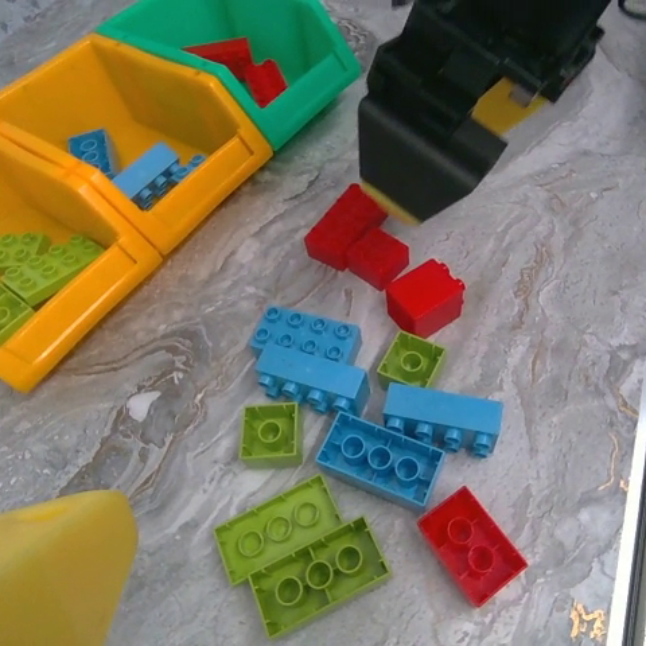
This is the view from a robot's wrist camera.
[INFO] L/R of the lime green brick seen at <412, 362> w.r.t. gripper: right
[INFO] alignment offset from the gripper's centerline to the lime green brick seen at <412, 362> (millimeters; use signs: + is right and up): 11, -88
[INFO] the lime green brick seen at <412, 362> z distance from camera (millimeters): 322
